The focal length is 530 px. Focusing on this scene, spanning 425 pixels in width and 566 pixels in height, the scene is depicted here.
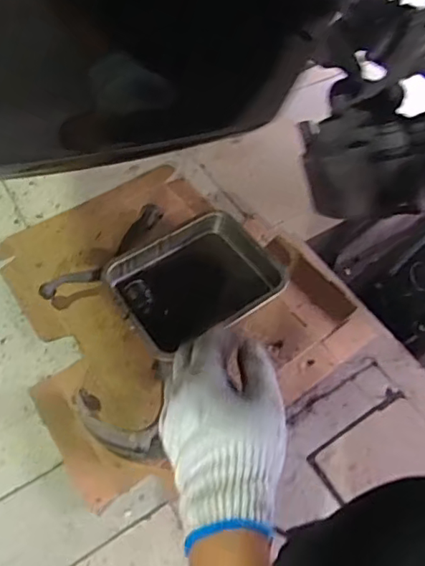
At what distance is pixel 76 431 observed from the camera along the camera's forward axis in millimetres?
1358

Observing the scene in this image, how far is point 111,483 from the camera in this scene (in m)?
1.329

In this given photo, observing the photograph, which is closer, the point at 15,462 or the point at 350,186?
the point at 350,186

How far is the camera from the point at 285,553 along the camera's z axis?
728 millimetres

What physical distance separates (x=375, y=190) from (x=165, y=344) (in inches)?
37.71

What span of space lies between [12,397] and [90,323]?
27.4 centimetres

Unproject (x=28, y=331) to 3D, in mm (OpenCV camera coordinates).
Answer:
(-517, 127, 1495)

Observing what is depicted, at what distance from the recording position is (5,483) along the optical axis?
1.312m

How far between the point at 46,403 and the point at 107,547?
34.1 centimetres

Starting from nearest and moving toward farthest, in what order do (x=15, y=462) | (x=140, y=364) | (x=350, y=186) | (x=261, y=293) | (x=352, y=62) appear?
(x=350, y=186)
(x=352, y=62)
(x=15, y=462)
(x=140, y=364)
(x=261, y=293)

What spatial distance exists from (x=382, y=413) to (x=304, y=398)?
19.1cm

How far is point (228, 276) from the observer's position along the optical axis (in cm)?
165.1

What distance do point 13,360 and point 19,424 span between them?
6.69 inches

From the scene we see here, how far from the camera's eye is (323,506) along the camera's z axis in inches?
54.38

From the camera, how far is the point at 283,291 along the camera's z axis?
1583 mm

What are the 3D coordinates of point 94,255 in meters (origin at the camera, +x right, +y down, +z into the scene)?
(-0.372, -0.091, 1.642)

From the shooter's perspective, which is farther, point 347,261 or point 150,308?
point 347,261

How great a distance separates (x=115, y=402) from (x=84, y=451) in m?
0.133

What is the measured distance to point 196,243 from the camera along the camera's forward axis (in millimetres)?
1647

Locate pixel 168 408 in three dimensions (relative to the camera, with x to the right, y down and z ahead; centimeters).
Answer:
(-3.7, 9.4, 45.0)

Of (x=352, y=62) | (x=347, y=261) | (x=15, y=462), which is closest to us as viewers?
(x=352, y=62)

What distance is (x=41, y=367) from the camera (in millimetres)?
1447

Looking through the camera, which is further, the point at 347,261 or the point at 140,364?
the point at 347,261
